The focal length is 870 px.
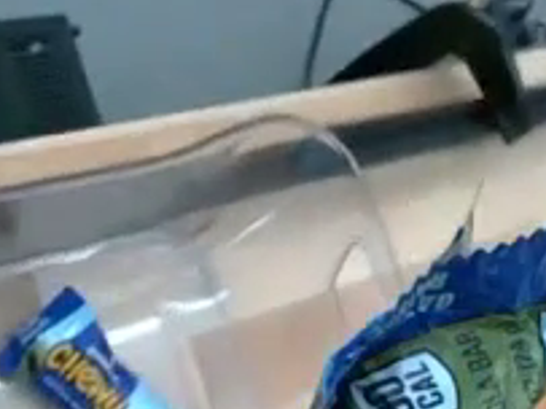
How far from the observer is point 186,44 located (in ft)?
4.36

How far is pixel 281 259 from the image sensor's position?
0.40 meters

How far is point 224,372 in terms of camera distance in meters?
0.37

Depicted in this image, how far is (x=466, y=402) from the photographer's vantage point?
0.08m

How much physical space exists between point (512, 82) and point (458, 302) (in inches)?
15.60

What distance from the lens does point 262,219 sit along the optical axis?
15.81 inches

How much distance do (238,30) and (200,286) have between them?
3.417ft

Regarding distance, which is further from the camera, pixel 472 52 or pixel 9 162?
pixel 472 52

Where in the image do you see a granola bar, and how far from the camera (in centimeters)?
(458, 394), 8.3 centimeters

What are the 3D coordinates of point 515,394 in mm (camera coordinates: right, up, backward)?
(24, -19, -84)

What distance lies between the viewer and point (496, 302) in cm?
8.7

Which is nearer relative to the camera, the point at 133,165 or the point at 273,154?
the point at 133,165

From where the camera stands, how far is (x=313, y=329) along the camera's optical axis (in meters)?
0.40

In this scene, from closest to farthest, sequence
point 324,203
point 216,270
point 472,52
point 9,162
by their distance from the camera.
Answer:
1. point 9,162
2. point 216,270
3. point 324,203
4. point 472,52

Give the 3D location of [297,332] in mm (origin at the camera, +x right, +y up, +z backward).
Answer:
(12, -59, -395)

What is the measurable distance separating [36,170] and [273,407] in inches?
5.48

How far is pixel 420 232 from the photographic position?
1.458 feet

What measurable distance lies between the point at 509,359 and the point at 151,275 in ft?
0.96
